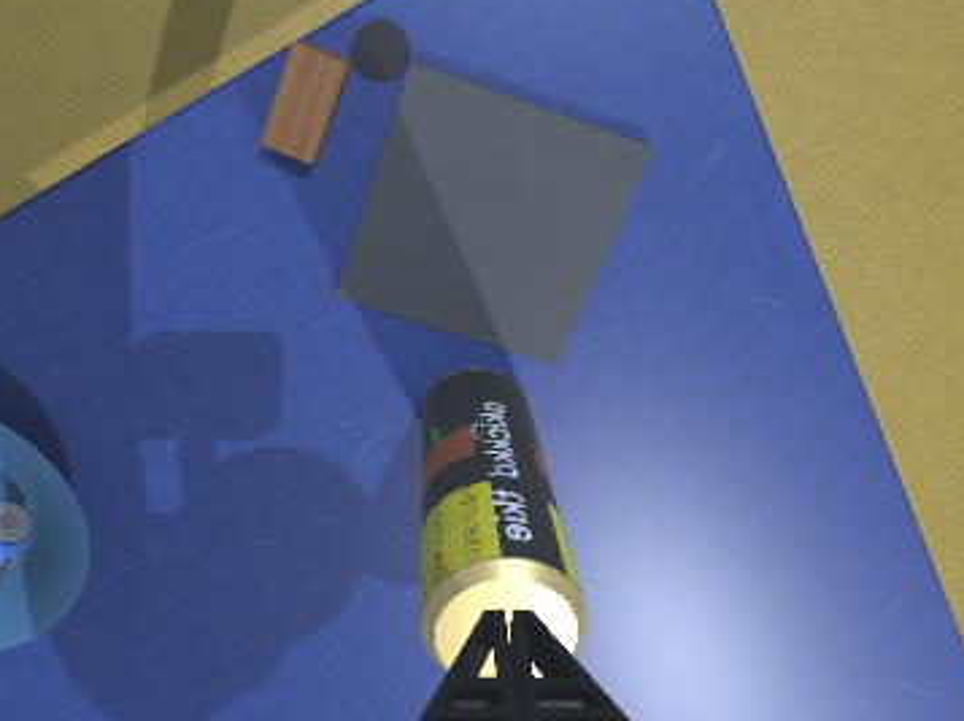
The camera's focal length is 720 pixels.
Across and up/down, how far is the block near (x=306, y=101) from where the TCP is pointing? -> Left: 6.0 cm / up: 6.3 cm.
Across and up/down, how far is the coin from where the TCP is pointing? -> Left: 3.1 cm / up: 8.2 cm.
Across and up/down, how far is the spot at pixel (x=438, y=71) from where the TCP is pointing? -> Left: 0.8 cm / up: 7.3 cm.
